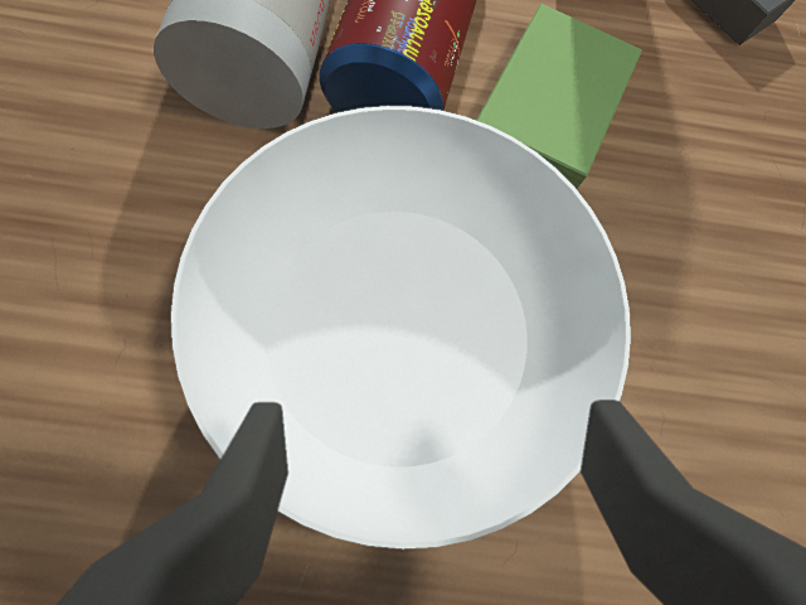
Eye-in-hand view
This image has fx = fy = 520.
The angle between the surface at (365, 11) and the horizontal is 27°.
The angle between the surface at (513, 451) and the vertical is 39°.
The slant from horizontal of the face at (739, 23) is 90°.
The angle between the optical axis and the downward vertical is 18°.
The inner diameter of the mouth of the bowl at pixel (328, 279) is 14.4 cm.
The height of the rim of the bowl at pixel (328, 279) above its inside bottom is 4.0 cm.
